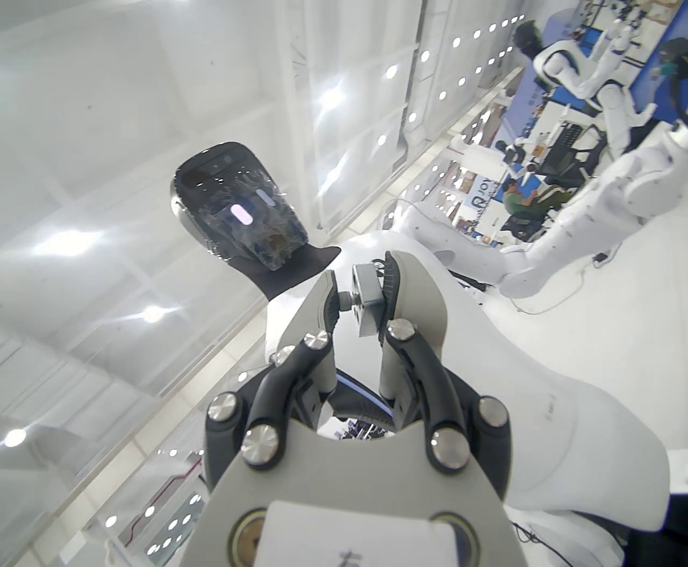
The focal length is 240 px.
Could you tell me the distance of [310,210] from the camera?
398.3cm

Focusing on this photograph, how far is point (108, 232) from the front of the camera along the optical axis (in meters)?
2.159

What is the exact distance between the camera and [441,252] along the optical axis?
1.802 feet

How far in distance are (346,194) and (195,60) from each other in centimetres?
269.6

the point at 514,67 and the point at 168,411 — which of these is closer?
the point at 168,411

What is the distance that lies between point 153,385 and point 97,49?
355.5 centimetres

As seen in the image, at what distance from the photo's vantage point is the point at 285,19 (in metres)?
2.442

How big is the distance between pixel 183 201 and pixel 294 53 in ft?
10.684

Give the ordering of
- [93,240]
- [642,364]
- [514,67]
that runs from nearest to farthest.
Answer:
[642,364]
[93,240]
[514,67]

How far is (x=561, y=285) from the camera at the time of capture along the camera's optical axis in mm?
2161

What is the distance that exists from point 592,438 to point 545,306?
2310 mm

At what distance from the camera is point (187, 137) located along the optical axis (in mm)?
2291

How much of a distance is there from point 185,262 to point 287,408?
3.448 metres

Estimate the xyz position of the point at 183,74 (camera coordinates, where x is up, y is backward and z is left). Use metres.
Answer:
(1.651, -2.071, 1.568)

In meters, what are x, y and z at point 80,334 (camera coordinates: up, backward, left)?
(-0.675, -2.319, 2.756)

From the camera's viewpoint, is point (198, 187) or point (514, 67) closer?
point (198, 187)

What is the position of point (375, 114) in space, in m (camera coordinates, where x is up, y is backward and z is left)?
(2.543, -4.015, -0.183)

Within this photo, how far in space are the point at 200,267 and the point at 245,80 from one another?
215.3cm

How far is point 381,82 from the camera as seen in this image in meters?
3.792

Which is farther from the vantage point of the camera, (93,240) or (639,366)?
(93,240)

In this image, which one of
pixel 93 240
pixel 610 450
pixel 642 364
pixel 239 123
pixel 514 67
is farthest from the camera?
pixel 514 67

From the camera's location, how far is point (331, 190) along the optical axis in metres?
4.167

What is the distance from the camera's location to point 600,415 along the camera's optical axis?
0.342 metres
